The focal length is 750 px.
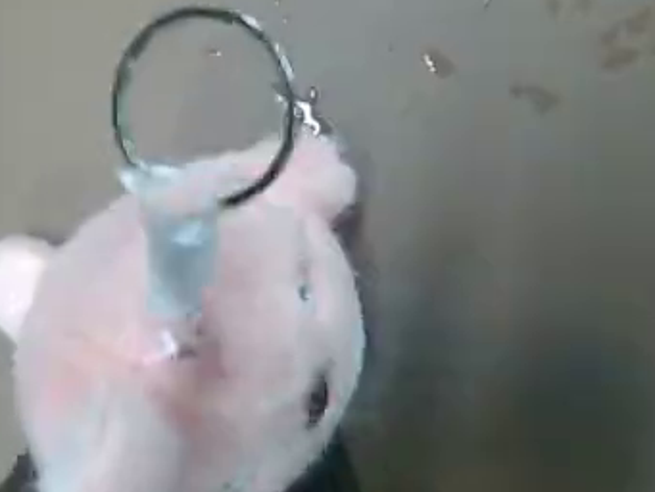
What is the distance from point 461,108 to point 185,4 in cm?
8.0

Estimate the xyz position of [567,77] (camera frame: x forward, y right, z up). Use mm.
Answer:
(196, 60, 43)

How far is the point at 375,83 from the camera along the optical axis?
198 mm

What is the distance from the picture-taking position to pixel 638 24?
19.6cm

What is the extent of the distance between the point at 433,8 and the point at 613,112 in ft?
0.173

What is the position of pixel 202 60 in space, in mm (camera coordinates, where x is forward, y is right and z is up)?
(199, -34, 51)

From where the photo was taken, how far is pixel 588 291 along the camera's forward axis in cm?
19.6

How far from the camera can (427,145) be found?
0.647ft

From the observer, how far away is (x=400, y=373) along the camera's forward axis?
19.7 cm

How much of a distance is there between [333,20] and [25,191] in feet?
0.319

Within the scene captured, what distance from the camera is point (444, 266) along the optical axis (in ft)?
0.646

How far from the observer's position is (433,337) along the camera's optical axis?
0.197m

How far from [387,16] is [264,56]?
1.34 inches

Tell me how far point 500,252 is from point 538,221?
12 mm

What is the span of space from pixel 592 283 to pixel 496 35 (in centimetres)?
6.8

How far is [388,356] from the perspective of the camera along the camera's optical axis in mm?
197

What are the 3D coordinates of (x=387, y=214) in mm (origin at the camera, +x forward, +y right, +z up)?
(198, 15, 8)

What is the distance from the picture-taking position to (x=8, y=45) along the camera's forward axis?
7.93 inches
